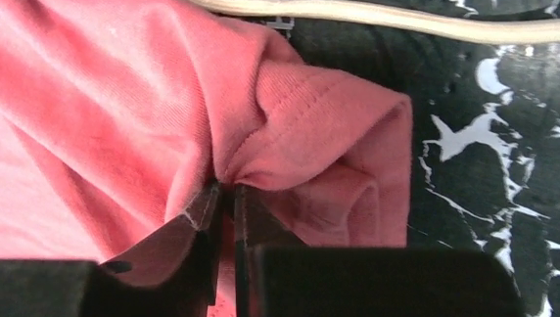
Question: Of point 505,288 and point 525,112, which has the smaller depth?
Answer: Point 505,288

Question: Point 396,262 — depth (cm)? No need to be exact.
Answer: About 3 cm

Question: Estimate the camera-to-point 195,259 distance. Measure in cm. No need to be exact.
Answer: About 8 cm

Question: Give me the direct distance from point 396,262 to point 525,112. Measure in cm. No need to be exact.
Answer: About 10 cm

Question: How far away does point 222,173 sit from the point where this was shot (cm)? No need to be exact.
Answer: About 13 cm

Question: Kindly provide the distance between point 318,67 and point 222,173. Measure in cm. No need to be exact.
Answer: About 4 cm

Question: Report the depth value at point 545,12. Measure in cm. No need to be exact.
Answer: About 10 cm

